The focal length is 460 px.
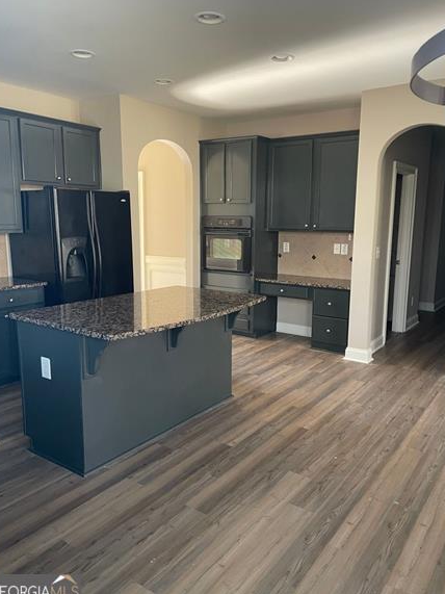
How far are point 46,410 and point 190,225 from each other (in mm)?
3551

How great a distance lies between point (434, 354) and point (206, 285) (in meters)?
2.86

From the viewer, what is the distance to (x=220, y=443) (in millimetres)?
3200

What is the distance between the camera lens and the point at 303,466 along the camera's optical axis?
115 inches

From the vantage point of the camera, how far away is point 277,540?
2256 millimetres

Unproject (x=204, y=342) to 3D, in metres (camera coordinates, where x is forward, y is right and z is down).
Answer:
(3.63, -0.14, 0.36)

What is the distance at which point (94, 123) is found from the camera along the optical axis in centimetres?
493

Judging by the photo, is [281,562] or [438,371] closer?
[281,562]

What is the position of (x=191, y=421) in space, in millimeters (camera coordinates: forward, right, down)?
(3527, -234, 951)

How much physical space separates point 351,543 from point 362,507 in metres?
0.32

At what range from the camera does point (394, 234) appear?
19.5 ft

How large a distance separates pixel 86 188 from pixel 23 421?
2618 millimetres

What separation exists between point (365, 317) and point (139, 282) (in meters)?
2.55

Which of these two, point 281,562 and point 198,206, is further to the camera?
point 198,206

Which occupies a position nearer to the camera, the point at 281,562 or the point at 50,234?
the point at 281,562

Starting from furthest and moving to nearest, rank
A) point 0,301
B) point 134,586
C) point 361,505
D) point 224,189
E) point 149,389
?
1. point 224,189
2. point 0,301
3. point 149,389
4. point 361,505
5. point 134,586

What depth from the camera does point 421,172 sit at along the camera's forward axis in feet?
20.2

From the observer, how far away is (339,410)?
374cm

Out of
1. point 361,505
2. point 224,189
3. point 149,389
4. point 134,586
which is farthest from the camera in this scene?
point 224,189

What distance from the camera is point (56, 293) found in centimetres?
429

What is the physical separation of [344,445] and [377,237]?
250 cm

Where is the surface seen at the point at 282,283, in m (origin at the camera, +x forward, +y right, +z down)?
(5.47, 0.71, -0.16)

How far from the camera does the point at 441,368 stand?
4.75 metres
